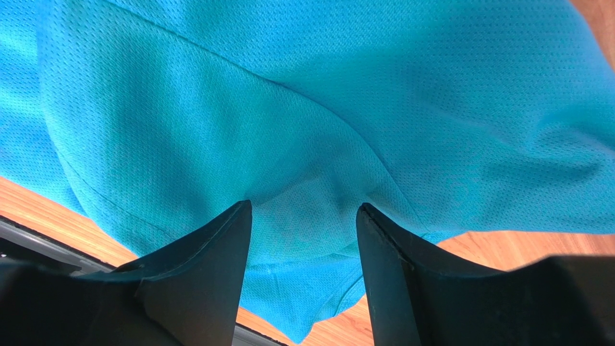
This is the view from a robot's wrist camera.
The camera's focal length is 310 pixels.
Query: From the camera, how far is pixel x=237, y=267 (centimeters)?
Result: about 12.2 centimeters
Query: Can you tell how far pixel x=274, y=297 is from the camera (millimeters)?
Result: about 199 millimeters
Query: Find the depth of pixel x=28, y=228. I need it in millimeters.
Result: about 188 millimeters
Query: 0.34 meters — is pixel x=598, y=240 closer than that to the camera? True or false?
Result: true
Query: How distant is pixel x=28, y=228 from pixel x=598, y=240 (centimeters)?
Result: about 34.9 centimeters
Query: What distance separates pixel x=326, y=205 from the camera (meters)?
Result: about 0.156 meters
